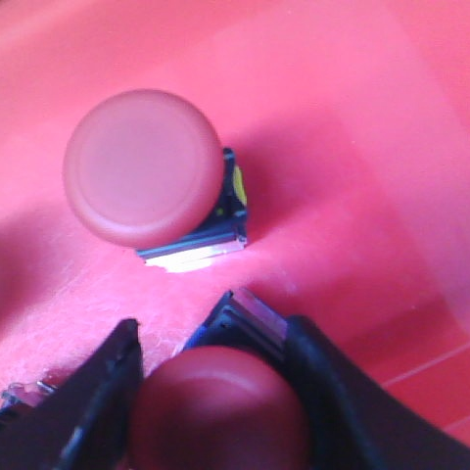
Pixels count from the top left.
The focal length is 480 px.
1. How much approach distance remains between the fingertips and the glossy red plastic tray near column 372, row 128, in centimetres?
9.1 centimetres more.
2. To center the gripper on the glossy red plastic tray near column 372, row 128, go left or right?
Looks like right.
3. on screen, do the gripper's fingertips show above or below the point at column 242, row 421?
In the picture, the gripper's fingertips are above the point at column 242, row 421.
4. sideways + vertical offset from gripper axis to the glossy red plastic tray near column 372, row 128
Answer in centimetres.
Shift 5.8 centimetres to the right and 3.9 centimetres up.
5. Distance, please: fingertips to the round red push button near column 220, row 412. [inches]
roughly 1.1 inches
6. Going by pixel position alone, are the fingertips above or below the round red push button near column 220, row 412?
In the picture, the fingertips are above the round red push button near column 220, row 412.
